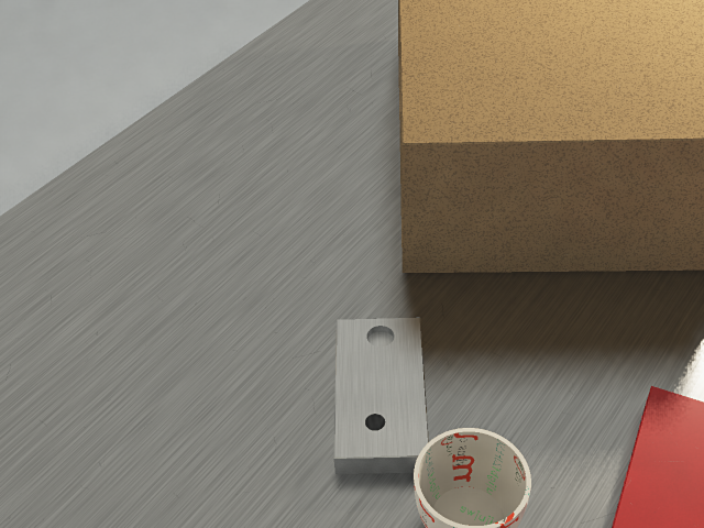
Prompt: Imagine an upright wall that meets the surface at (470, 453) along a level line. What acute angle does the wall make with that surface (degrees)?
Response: ~8°.

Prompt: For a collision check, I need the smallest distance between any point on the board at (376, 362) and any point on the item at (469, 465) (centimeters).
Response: ~0.9 centimeters.

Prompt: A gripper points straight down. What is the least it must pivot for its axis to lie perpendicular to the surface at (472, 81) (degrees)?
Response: ~0°.

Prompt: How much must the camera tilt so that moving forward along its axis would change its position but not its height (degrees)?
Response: ~45°.

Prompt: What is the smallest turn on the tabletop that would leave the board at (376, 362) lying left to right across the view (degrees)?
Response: ~90°.

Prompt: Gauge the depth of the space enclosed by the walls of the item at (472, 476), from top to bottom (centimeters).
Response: ~3.6 centimeters.

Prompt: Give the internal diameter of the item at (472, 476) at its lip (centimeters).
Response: ~4.6 centimeters.

